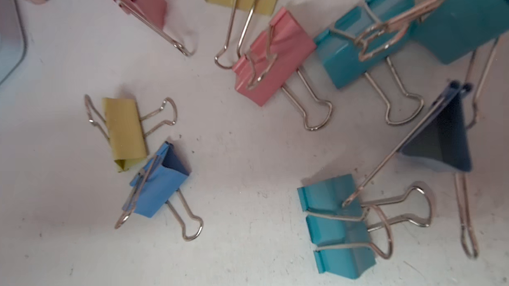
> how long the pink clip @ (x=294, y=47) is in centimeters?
5.2
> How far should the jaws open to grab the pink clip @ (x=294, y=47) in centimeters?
2.9
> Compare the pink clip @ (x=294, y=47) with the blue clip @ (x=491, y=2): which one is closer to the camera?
blue clip
